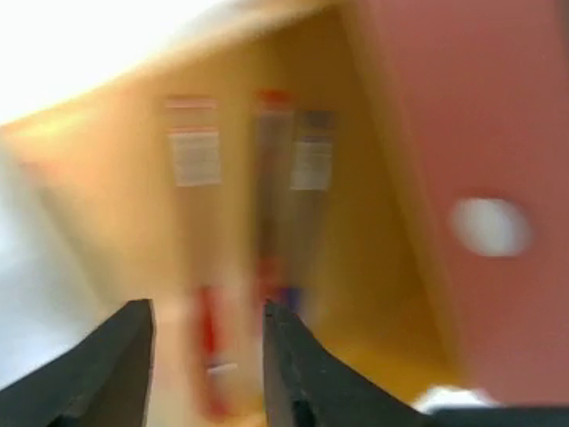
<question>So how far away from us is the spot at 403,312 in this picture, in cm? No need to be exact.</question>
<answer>34 cm</answer>
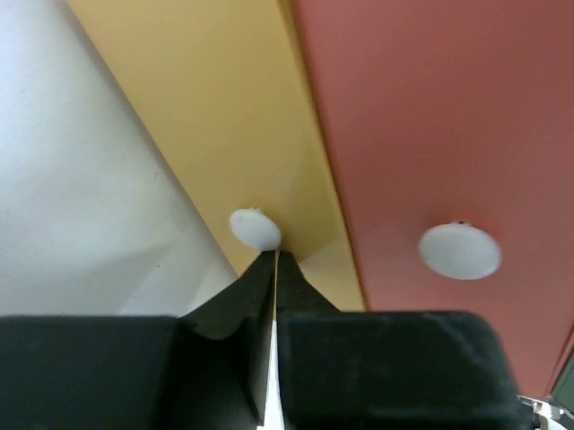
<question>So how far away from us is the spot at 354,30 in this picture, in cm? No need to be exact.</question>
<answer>7 cm</answer>
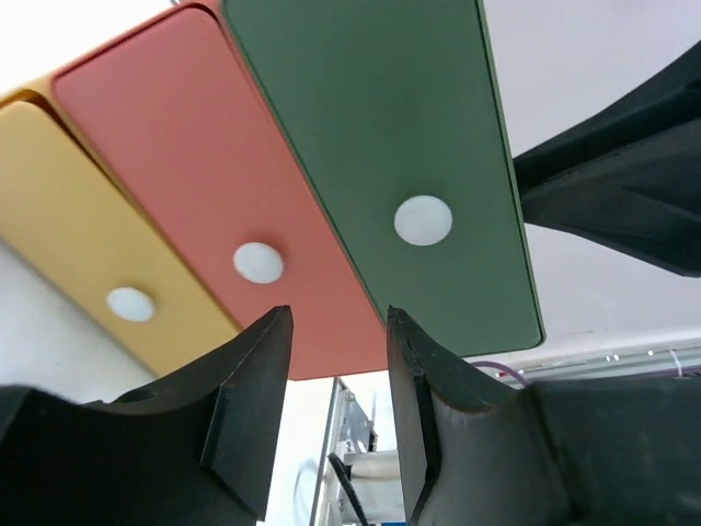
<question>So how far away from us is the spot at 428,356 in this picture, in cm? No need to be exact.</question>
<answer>10 cm</answer>
